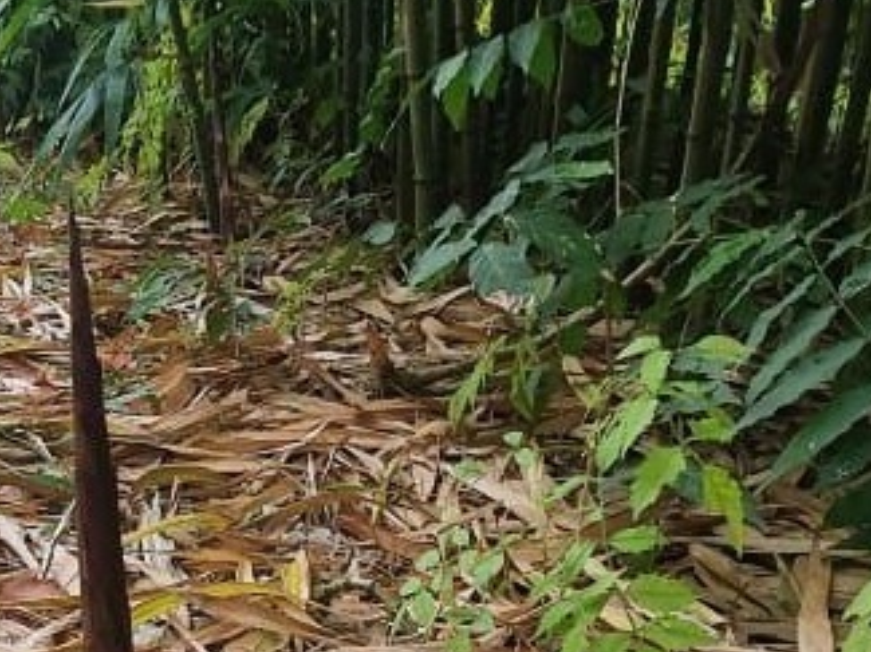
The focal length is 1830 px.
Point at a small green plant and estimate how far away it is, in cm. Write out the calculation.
Location: (566, 586)
Opposite edges: (438, 535), (708, 639)
Span in the image = √((708 - 438)² + (639 - 535)²) = 289 px
Physical span ≈ 21.8 cm
Distance = focal length × physical span / span in the image = 1830 × 21.8 / 289 = 138.0 cm
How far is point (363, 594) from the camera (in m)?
1.495
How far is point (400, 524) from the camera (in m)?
1.614
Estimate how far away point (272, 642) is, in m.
1.407
